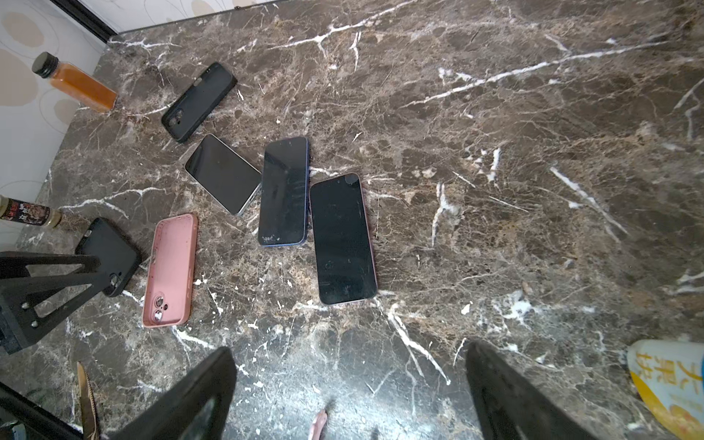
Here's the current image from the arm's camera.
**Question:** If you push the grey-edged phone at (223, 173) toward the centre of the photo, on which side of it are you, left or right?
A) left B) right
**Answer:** A)

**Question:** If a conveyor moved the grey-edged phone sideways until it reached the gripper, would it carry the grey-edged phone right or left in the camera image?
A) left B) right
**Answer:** B)

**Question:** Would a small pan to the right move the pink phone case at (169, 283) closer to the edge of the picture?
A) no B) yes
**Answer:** B)

